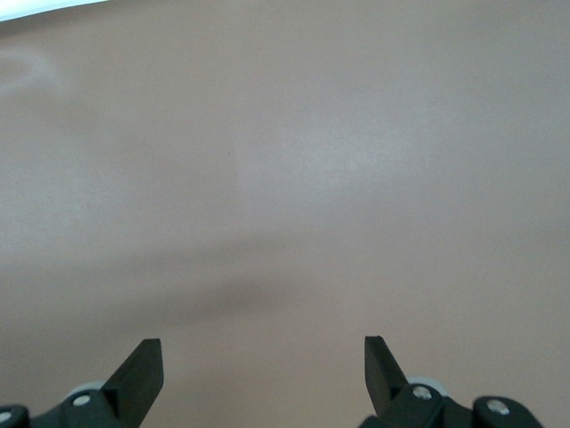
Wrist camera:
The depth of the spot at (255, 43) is 582 millimeters.
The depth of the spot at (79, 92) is 590 millimeters.
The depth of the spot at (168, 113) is 592 millimeters.
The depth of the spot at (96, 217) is 606 millimeters.
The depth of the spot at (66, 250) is 611 millimeters.
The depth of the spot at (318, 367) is 621 millimeters.
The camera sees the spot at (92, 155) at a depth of 598 millimeters.
